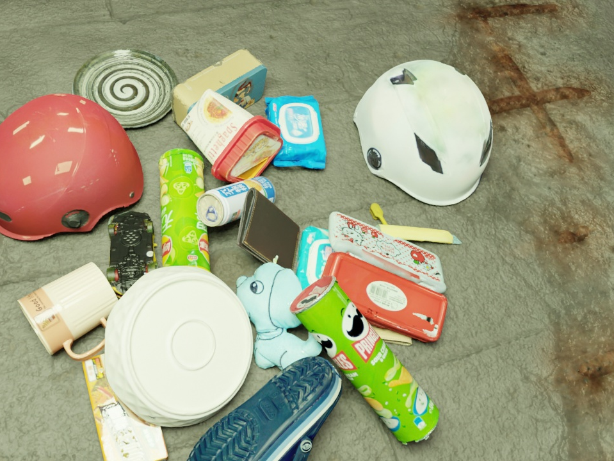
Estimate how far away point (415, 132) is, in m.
0.918
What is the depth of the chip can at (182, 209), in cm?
87.8
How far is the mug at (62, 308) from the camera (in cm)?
77.9
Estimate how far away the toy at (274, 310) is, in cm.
81.9
